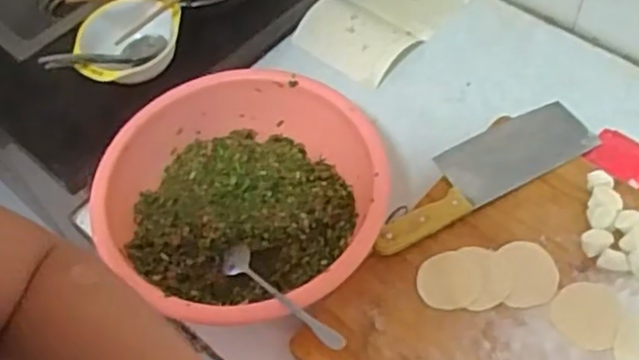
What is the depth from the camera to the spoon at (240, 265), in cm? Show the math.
Edge pixels: (227, 250), (333, 349)
Real size across the line of sight ≈ 13.0 cm
Size in the image = √((333 − 227)² + (349 − 250)²) = 145 px
Focal length ≈ 680 px
Distance = focal length × real size / size in the image = 680 × 13.0 / 145 = 61.0 cm
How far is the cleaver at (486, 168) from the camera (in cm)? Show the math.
Edge pixels: (374, 249), (593, 132)
Real size across the line of sight ≈ 26.5 cm
Size in the image = √((593 − 374)² + (249 − 132)²) = 248 px
Distance = focal length × real size / size in the image = 680 × 26.5 / 248 = 72.7 cm
